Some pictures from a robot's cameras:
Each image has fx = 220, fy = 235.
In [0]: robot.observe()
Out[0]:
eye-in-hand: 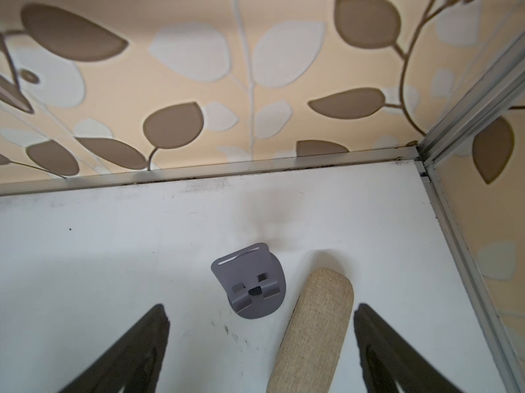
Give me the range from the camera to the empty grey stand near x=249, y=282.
Estimated at 9.5 inches.
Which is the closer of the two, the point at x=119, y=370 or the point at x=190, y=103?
The point at x=119, y=370 is closer.
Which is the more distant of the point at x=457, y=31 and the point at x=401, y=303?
The point at x=401, y=303 is the farther one.
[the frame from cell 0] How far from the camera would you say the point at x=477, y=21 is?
Its depth is about 9.2 inches.
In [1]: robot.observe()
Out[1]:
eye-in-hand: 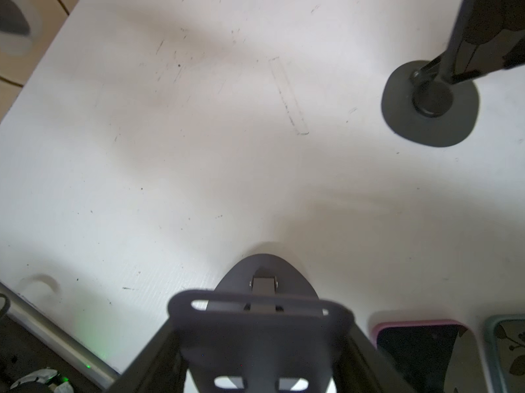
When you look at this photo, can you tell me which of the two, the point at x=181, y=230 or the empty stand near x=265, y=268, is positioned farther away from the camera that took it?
The point at x=181, y=230 is further away.
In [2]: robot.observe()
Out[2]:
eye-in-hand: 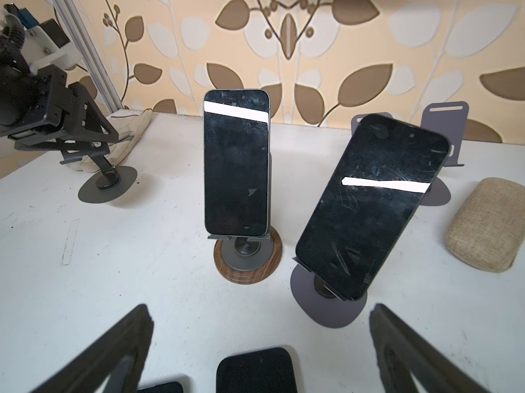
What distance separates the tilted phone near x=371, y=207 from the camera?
It's about 7.5 inches away.
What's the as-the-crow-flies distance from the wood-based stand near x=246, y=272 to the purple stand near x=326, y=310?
Around 3.9 inches.
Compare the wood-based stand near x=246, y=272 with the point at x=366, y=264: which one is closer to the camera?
Closer: the point at x=366, y=264
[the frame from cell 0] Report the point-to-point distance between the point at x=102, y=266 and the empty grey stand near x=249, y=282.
9.7 inches or so.
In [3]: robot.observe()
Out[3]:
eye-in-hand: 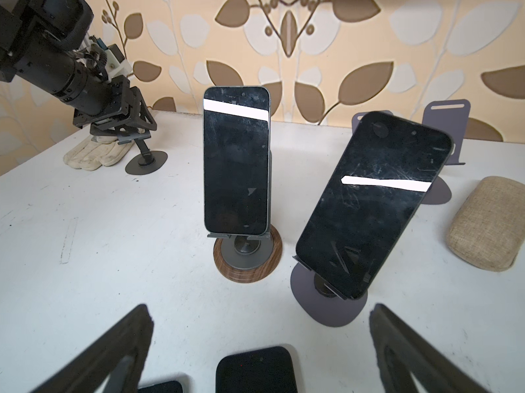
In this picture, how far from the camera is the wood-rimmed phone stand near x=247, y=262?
The camera is 11.0 inches from the wood-rimmed phone stand near x=247, y=262.
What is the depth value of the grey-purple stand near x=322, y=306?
Its depth is about 9.7 inches.
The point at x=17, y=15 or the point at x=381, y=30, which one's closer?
Closer: the point at x=17, y=15
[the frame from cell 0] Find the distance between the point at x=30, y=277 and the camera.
Somewhere near 12.9 inches.
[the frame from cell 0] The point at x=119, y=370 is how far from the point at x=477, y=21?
Roughly 15.2 inches in a straight line.
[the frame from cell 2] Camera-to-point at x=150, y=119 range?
Roughly 24.0 inches from the viewpoint.
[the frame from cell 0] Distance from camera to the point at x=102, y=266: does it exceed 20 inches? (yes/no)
No
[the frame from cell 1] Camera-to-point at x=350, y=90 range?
The camera is 8.9 inches from the point at x=350, y=90.
